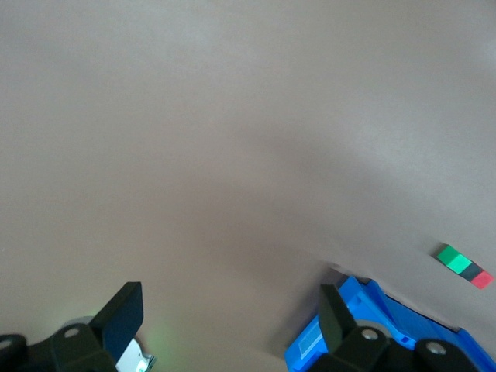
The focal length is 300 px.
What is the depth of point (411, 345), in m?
0.478
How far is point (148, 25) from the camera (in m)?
0.474
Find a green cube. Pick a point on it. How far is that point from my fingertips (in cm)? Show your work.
Where the fingertips would meet: pixel (231, 302), depth ~ 16.4 cm
Green cube: pixel (450, 256), depth ~ 59.6 cm
Forward = object depth - fingertip depth = 59.6 - 16.4 = 43.2 cm
Right of the fingertips ~ 41.1 cm
Down from the fingertips ~ 7.2 cm
Straight-line distance = sqrt(forward**2 + right**2 + down**2) = sqrt(43.2**2 + 41.1**2 + 7.2**2) = 60.1 cm
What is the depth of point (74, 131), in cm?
53.0
